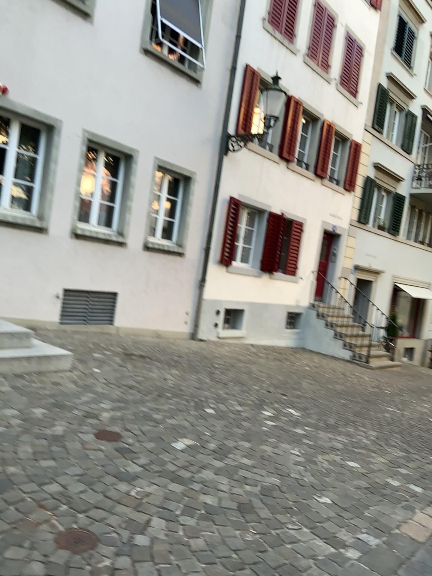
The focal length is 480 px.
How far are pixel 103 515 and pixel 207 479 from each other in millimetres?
795

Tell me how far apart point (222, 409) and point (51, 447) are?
197 centimetres

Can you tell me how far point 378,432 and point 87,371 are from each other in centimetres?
299

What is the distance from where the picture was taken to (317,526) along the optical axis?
2.63 meters

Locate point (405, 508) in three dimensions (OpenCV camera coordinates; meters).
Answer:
(1.23, 1.47, 3.13)

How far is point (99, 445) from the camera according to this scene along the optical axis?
3.09m

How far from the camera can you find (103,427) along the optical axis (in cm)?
342

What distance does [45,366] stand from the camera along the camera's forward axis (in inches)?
180

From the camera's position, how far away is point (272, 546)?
2344 millimetres

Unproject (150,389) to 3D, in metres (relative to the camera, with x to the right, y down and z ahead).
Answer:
(-0.63, 1.06, 4.73)

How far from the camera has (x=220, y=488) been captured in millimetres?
2840

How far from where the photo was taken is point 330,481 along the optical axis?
330cm

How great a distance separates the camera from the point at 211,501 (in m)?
2.65

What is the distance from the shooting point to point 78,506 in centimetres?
234

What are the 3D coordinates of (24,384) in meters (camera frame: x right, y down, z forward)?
(-1.55, 0.84, 3.93)
